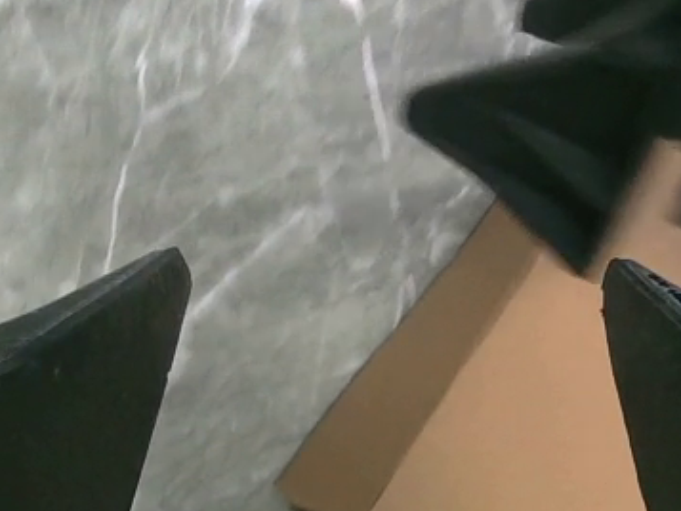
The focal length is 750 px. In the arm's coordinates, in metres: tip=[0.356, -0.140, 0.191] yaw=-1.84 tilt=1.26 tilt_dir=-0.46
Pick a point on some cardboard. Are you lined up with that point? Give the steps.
Cardboard: at (468, 471)
Going straight down, the gripper lands at: (171, 346)
Offset right in the image ≈ 0.096 m
Offset up in the image ≈ -0.043 m
Image right, in the arm's axes = (cos(yaw), sin(yaw)) = (cos(-1.84), sin(-1.84)) = (-0.266, -0.964)
Image up, in the arm's axes = (-sin(yaw), cos(yaw)) = (0.964, -0.266)
Move = offset right × image right + offset up × image up = 0.096 × (-0.266, -0.964) + (-0.043) × (0.964, -0.266) = (-0.067, -0.081) m
New position = tip + move = (0.356, -0.140) + (-0.067, -0.081) = (0.289, -0.221) m
Distance to move = √((-0.067)² + (-0.081)²) = 0.105 m
Lined up (within 0.02 m)? 0.105 ≥ 0.02, so no
